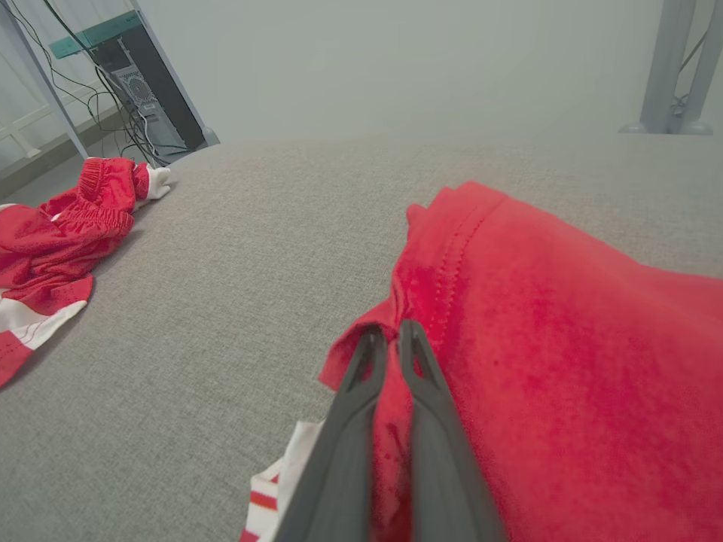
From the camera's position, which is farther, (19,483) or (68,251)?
(68,251)

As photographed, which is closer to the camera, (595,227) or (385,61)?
(595,227)

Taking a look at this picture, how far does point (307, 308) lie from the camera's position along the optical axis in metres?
0.190

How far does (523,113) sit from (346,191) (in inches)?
17.40

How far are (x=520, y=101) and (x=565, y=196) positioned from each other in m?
0.446

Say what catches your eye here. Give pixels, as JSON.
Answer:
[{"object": "garment", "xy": [584, 353]}]

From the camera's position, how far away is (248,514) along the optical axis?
11.4 cm

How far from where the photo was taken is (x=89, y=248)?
28.6cm

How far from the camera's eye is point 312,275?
8.19 inches

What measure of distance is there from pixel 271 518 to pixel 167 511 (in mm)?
55

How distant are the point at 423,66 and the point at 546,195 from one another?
500 millimetres

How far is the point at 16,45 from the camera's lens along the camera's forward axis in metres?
1.452

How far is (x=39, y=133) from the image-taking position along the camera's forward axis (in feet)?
7.659

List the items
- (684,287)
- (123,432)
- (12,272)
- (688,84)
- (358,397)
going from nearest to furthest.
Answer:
1. (358,397)
2. (684,287)
3. (123,432)
4. (12,272)
5. (688,84)

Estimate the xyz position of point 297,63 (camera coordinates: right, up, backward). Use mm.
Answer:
(-120, 392, -744)

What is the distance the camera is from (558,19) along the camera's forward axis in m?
0.478

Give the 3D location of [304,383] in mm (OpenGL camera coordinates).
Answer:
(-24, -48, -156)

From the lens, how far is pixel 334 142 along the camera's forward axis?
0.363 meters
